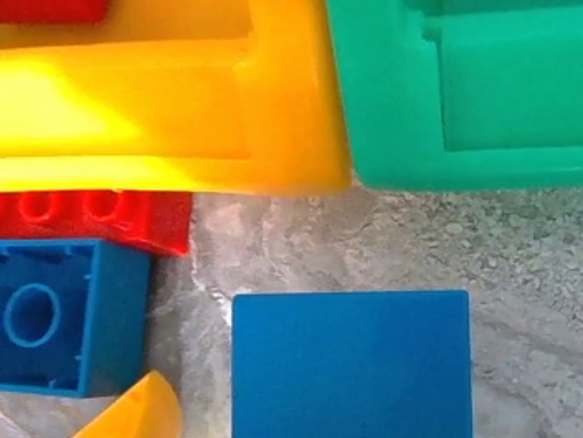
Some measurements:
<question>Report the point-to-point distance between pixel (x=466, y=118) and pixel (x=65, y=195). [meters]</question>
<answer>Estimated: 0.086 m.</answer>
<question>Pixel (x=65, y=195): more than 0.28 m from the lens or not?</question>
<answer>No</answer>
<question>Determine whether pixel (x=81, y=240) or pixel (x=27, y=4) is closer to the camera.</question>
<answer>Should be pixel (x=81, y=240).</answer>
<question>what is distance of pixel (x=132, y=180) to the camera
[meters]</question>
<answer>I'd estimate 0.124 m.</answer>
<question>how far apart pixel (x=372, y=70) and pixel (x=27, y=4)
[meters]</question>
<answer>Around 0.104 m, point to point.</answer>
